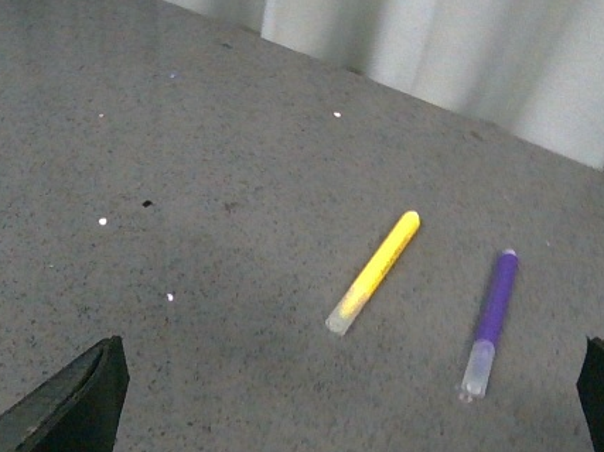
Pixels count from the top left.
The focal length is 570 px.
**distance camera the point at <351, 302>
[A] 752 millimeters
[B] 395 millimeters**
[B] 395 millimeters

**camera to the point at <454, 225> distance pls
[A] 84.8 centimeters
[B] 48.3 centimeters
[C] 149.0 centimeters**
[B] 48.3 centimeters

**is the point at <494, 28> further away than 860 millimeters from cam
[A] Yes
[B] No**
[B] No

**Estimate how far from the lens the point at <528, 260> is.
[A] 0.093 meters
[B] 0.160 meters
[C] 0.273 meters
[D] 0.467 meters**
[D] 0.467 meters

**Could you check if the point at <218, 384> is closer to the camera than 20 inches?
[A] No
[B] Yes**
[B] Yes

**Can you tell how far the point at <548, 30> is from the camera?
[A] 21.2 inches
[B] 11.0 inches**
[A] 21.2 inches

